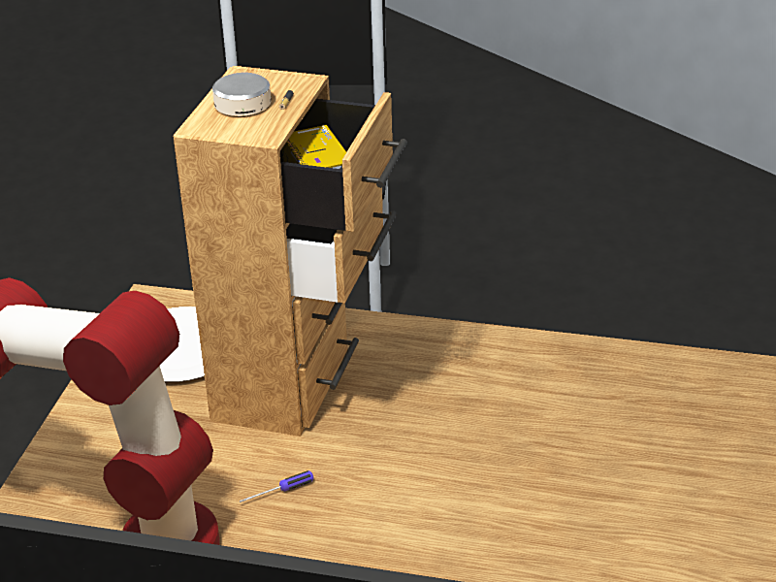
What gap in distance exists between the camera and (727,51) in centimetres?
426.7

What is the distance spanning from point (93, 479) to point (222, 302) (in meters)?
0.353

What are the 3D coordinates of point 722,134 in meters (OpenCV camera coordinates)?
(1.046, -0.490, 4.416)

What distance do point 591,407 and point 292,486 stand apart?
0.520 metres

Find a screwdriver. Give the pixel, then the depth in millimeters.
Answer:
(289, 483), 2185 millimeters

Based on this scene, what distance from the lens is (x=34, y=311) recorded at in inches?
77.31

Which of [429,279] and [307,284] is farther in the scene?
[429,279]

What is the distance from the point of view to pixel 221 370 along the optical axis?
2.265 meters

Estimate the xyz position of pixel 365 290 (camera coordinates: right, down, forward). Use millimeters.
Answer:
(-63, -1, 3874)

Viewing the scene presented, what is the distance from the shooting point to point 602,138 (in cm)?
453.7

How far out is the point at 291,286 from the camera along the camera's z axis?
7.041 feet

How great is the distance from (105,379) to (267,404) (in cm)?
45.8

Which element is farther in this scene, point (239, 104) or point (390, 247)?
point (390, 247)

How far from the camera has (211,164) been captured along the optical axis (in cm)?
203.9

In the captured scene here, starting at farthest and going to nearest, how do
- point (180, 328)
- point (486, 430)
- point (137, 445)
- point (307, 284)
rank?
1. point (180, 328)
2. point (486, 430)
3. point (307, 284)
4. point (137, 445)

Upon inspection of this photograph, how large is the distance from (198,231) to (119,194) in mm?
2286

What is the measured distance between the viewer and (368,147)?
2066 millimetres

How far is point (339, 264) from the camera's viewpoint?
6.871 feet
